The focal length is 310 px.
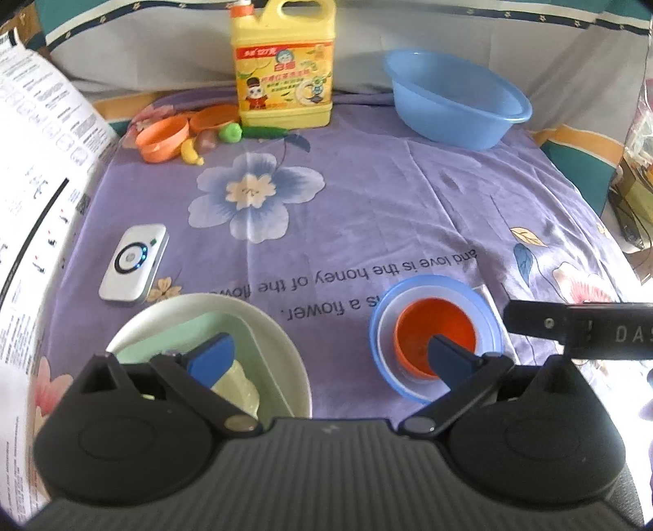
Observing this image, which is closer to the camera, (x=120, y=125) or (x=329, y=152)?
(x=329, y=152)

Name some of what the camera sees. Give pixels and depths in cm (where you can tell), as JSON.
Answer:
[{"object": "folded printed instruction sheet", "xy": [37, 172]}, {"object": "purple floral sheet", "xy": [367, 196], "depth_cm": 35.5}]

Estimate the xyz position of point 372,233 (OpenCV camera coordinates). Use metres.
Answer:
(0.048, -0.029, 0.319)

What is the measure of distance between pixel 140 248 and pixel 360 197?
25.8cm

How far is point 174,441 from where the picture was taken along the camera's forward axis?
49mm

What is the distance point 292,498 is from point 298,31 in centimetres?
45.5

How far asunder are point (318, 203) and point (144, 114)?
0.442 meters

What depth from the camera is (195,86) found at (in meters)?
0.444

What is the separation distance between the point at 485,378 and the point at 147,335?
254mm

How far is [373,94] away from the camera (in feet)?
1.685

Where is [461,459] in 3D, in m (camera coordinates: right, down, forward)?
(0.026, 0.039, 0.045)

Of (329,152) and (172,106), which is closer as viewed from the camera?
(329,152)

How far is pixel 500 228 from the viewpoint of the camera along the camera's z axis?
0.330 metres

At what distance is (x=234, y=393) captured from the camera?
200 mm

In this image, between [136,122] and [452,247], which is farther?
[136,122]

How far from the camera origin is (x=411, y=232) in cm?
32.2

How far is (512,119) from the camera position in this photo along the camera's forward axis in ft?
1.128

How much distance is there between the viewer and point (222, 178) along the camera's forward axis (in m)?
0.374
